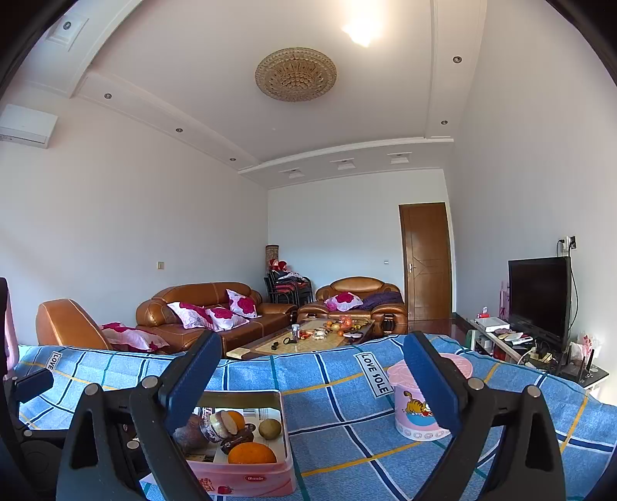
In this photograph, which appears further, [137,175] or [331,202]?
[331,202]

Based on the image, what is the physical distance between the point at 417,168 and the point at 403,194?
64.3 cm

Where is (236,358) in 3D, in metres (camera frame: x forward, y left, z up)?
(1.524, 0.528, -0.659)

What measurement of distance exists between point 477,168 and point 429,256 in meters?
1.995

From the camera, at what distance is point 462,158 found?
2.693 m

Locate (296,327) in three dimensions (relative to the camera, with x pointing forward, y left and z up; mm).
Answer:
(1786, 111, -482)

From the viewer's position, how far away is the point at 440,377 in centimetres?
7.5

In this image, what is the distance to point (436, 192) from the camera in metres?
3.917

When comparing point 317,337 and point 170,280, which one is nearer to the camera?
point 317,337

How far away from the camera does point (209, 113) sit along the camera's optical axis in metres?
2.262

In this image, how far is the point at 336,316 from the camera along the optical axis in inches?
120.69

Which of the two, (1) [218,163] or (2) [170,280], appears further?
(1) [218,163]

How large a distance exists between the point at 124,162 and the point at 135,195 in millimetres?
450

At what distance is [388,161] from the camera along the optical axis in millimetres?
3772

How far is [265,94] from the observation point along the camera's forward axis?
212.1cm

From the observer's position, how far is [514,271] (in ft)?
4.164

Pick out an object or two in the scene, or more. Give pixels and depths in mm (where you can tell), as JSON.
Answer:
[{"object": "pink cartoon cup", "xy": [417, 411], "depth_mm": 203}, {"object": "tin", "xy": [247, 480]}, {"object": "kiwi", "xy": [270, 428], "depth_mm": 232}]

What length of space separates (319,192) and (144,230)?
3352 millimetres
